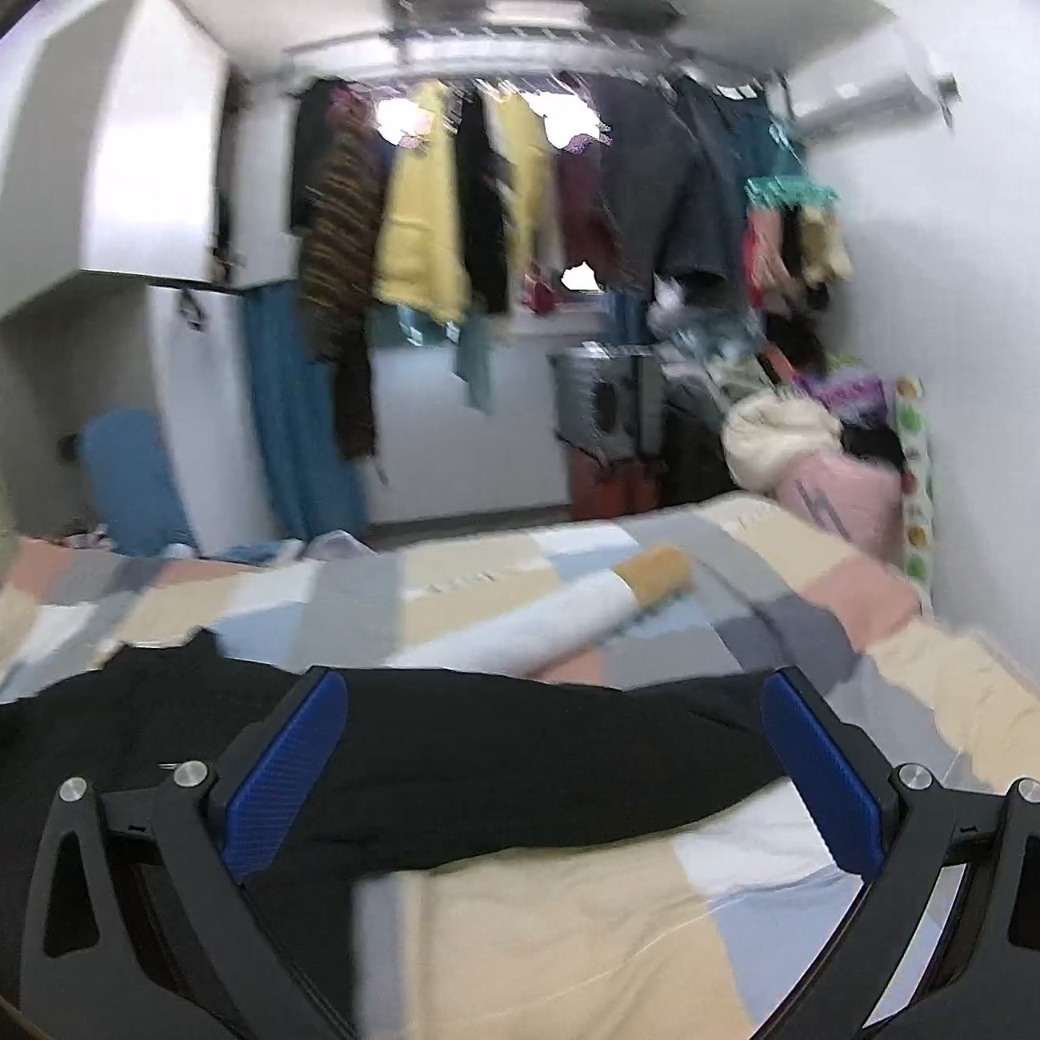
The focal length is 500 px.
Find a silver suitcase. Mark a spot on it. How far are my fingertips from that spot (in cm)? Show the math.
Where the fingertips would meet: pixel (554, 664), depth ≈ 12.9 cm
Silver suitcase: pixel (609, 391), depth ≈ 171.7 cm
Forward = object depth − fingertip depth = 171.7 − 12.9 = 158.8 cm
Right of the fingertips ≈ 21.1 cm
Down from the fingertips ≈ -52.5 cm
Straight-line distance = √(forward² + right² + down²) = √(158.8² + 21.1² + (-52.5)²) = 168.6 cm
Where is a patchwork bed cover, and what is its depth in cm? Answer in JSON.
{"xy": [685, 933], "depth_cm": 26.1}
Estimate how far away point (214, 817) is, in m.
0.055
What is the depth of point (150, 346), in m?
1.036
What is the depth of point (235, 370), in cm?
163.4
